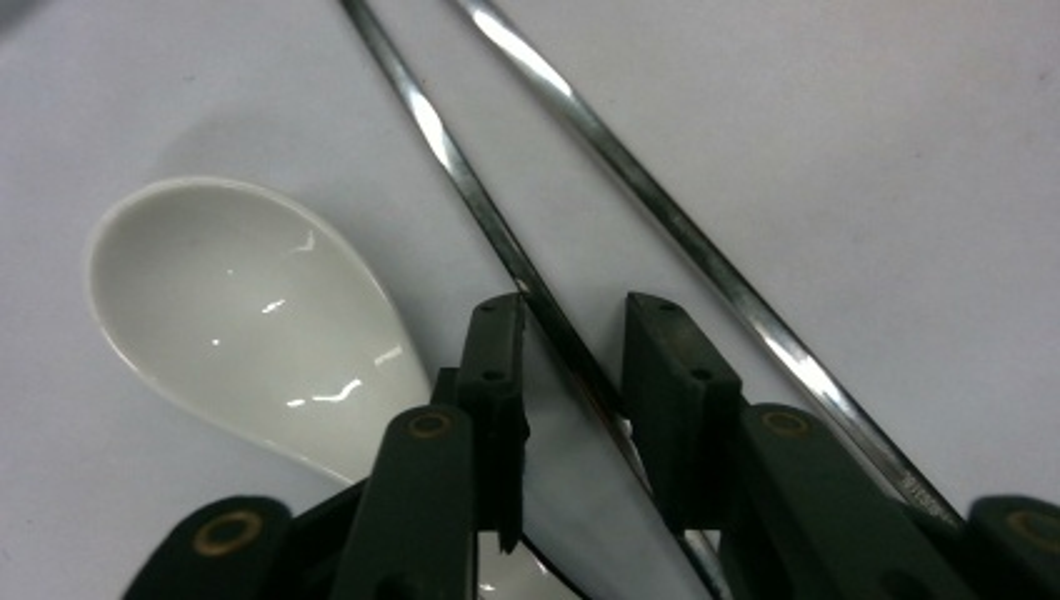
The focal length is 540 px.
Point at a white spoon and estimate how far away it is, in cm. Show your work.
Pixel: (236, 321)
Edges: (185, 407), (330, 228)
Apparent size = √((330 − 185)² + (407 − 228)²) = 230 px
Actual size ≈ 4.0 cm
Distance = focal length × actual size / apparent size = 540 × 4.0 / 230 = 9.4 cm
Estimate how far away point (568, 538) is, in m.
0.115
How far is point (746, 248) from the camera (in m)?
0.107
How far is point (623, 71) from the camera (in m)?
0.102
